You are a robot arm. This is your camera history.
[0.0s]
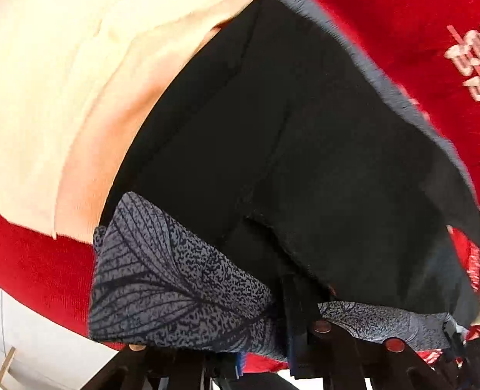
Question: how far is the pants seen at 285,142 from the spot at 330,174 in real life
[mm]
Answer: 49 mm

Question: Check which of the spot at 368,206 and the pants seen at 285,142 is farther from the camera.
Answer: the spot at 368,206

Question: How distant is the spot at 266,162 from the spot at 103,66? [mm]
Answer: 145 mm

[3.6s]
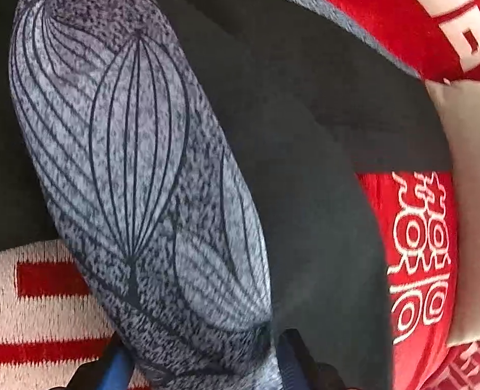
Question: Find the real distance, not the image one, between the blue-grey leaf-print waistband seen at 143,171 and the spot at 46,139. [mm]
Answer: 31 mm

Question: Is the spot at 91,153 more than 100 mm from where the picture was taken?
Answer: no

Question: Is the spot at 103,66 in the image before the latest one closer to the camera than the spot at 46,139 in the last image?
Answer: no

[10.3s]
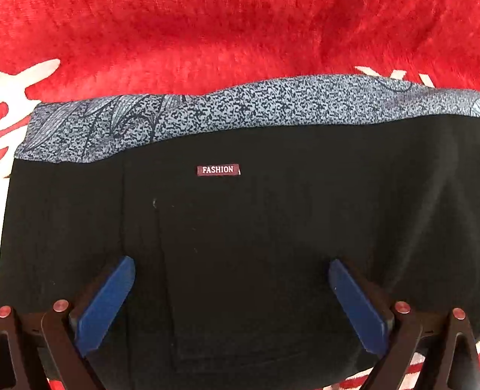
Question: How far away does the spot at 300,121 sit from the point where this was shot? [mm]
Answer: 136 mm

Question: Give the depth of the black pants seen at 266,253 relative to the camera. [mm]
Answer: 119 mm

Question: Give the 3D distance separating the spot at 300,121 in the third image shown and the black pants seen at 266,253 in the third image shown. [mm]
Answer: 81 mm

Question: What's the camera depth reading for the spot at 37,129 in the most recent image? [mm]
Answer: 119 mm

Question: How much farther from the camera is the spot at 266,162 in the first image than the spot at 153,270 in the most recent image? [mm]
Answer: 51 mm

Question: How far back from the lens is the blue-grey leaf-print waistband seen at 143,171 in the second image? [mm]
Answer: 92 mm

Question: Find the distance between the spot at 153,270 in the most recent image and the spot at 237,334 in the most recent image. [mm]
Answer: 56 mm

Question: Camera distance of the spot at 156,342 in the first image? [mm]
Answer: 60 mm

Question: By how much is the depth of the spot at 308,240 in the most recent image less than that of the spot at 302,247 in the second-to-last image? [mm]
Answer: 21 mm

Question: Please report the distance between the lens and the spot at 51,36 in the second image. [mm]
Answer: 77 mm

